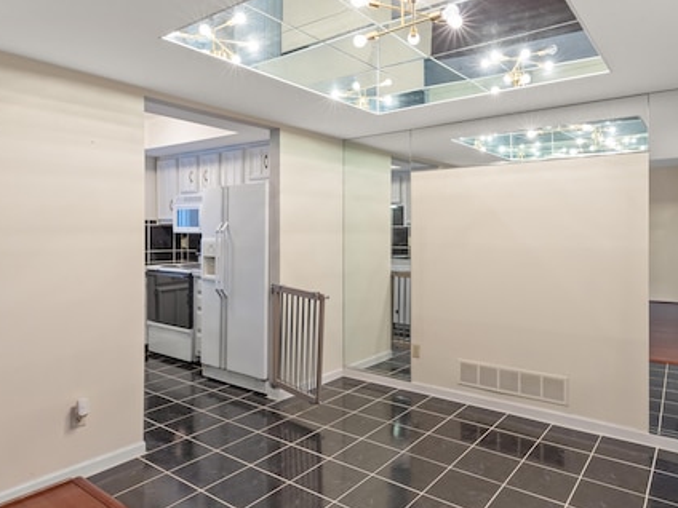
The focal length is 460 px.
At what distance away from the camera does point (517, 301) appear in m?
3.49

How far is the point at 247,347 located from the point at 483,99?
113 inches

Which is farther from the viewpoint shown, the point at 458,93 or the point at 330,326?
the point at 330,326

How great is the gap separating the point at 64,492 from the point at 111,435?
37cm

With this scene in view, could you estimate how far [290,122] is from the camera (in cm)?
391

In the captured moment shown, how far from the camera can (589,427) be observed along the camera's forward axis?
3.16 metres

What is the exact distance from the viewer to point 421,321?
4072mm

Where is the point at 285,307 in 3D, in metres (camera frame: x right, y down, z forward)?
(-0.43, 0.45, 3.99)

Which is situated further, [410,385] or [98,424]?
[410,385]

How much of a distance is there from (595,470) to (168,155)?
5.71 meters

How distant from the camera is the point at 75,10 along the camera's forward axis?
2.03m

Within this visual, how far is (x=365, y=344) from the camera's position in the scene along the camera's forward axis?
4.73m

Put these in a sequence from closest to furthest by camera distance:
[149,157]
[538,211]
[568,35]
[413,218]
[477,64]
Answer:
1. [568,35]
2. [477,64]
3. [538,211]
4. [413,218]
5. [149,157]

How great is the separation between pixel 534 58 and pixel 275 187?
7.58 ft

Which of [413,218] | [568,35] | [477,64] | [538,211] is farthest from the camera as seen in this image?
[413,218]

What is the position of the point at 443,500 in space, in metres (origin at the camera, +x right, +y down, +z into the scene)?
(0.56, 1.30, 2.43)

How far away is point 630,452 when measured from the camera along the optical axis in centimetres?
283

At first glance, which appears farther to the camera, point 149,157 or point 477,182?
point 149,157

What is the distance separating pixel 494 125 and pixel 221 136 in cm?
270

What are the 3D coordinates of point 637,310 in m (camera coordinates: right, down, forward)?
(2.02, 0.38, 2.94)

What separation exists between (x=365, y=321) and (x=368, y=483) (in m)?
2.17

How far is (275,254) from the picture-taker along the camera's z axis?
4072 millimetres

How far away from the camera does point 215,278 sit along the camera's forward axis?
453cm
